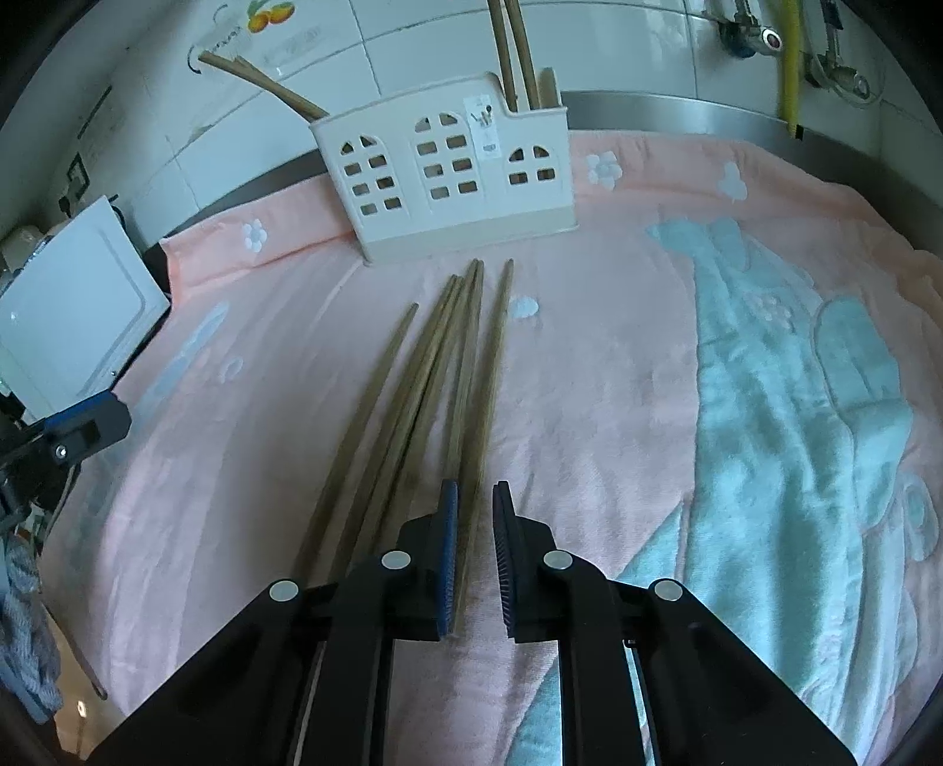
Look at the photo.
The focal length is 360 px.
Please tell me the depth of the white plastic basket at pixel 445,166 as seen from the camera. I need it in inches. Around 9.1 inches.
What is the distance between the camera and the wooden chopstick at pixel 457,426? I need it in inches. Around 6.6 inches.
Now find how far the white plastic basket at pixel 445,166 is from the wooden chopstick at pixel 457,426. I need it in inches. Around 7.8 inches.
